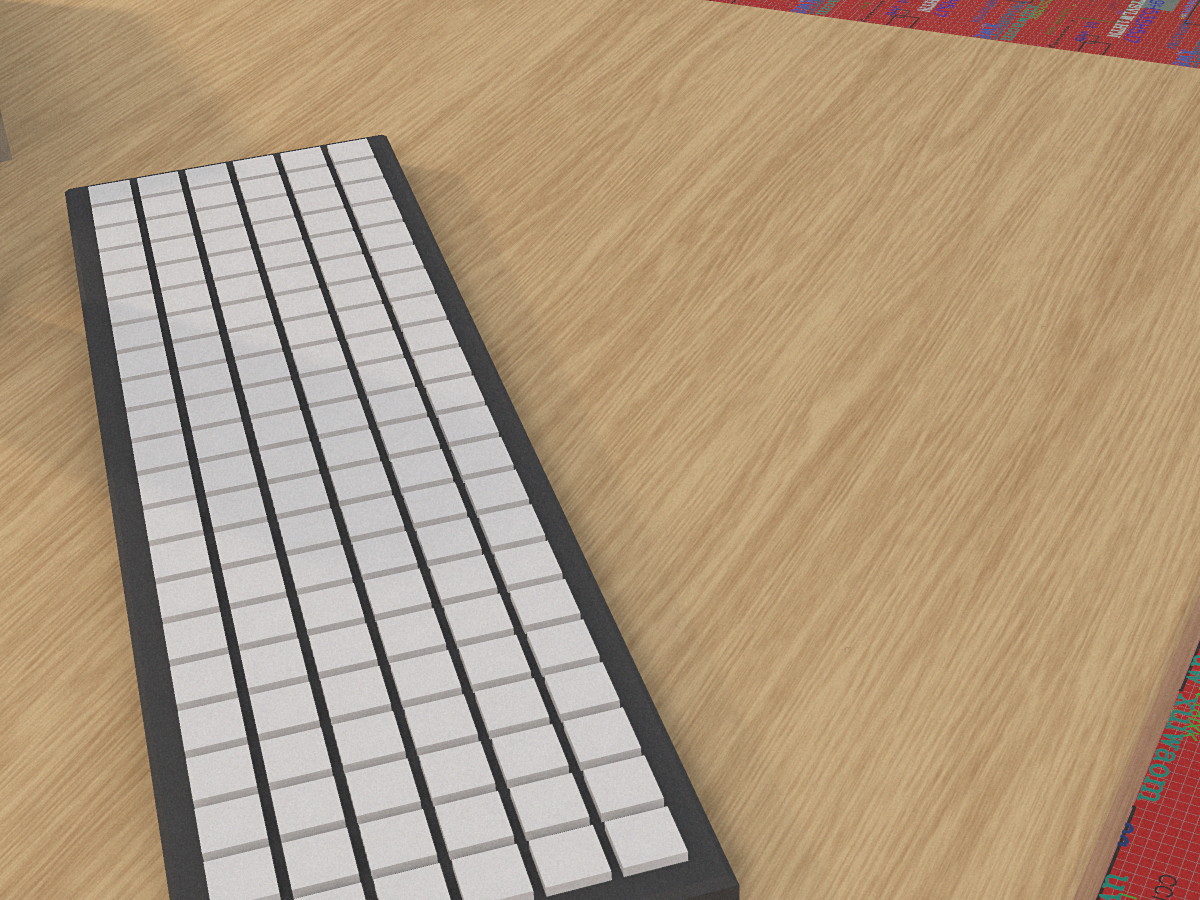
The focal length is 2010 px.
**Which of the spot at pixel [1074, 510] and the spot at pixel [180, 245] is at the front, depth-wise? Answer in JSON.**
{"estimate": "spot at pixel [1074, 510]"}

**Distance from camera: which is greater, the spot at pixel [272, 159] or the spot at pixel [358, 421]? Answer in JSON.**
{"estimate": "spot at pixel [272, 159]"}

**If I drew a straight line from the keyboard at pixel [355, 562] to the spot at pixel [658, 880], how long would it be (millimeters)? Answer in JSON.**
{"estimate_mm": 154}

**Is the keyboard at pixel [355, 562] nearer to the camera than the spot at pixel [200, 137], or the other way round? Answer in JSON.**
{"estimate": "keyboard at pixel [355, 562]"}

**From the viewpoint of this shot, is the spot at pixel [658, 880] under 600 mm away? Answer in JSON.**
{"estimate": true}

**Looking at this photo, what's the depth of the spot at pixel [601, 395] (millimeters)? Answer in JSON.**
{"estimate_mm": 674}

